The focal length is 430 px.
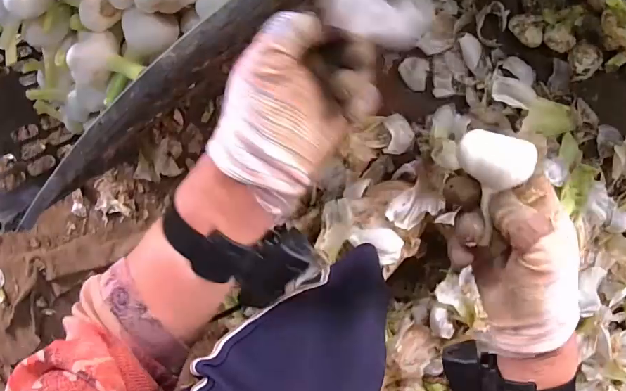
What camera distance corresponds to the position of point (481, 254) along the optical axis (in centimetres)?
31.3

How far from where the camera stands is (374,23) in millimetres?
257

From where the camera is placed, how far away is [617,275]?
0.461 meters

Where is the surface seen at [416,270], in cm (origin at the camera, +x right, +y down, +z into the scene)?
(13.9, 10.2, 56.8)

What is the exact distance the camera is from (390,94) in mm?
517

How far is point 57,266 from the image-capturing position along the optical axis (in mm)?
707

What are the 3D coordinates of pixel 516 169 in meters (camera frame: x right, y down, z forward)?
(0.134, -0.020, 0.265)

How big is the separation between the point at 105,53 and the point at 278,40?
223 mm

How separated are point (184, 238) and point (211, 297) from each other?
0.053m

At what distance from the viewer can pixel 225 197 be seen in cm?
28.2

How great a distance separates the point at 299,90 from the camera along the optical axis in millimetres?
264

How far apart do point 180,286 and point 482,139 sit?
232 millimetres

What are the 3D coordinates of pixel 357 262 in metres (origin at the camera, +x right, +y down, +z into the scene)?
(0.046, 0.070, 0.446)

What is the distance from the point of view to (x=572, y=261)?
0.858 feet

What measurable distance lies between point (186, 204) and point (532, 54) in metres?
0.436

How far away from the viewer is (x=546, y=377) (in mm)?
265
